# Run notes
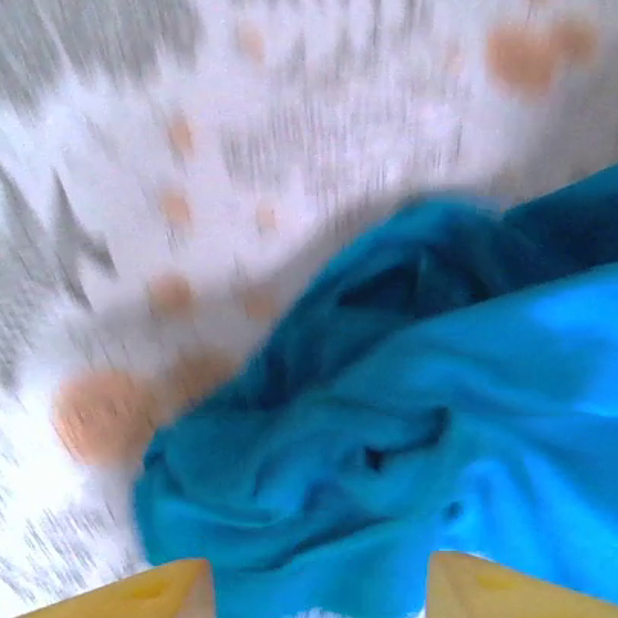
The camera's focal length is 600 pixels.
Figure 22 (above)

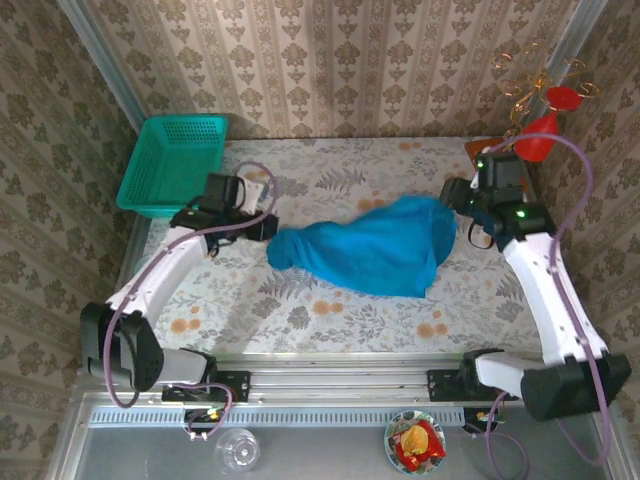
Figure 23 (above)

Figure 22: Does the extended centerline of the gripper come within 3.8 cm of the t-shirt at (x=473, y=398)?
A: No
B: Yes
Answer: A
